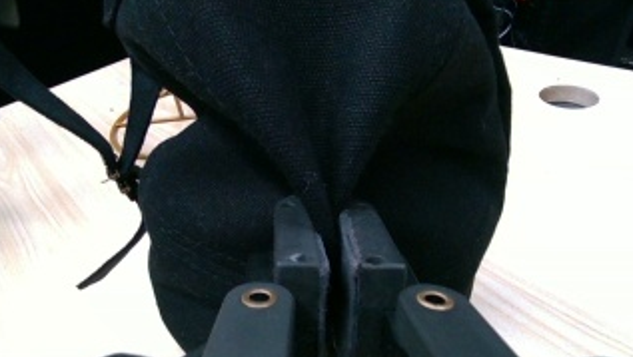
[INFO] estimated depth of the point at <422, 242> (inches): 5
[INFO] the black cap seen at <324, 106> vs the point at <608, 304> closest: black cap seen at <324, 106>
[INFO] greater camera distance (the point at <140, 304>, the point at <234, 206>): point at <140, 304>
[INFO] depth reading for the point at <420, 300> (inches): 3
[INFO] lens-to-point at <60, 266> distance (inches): 12
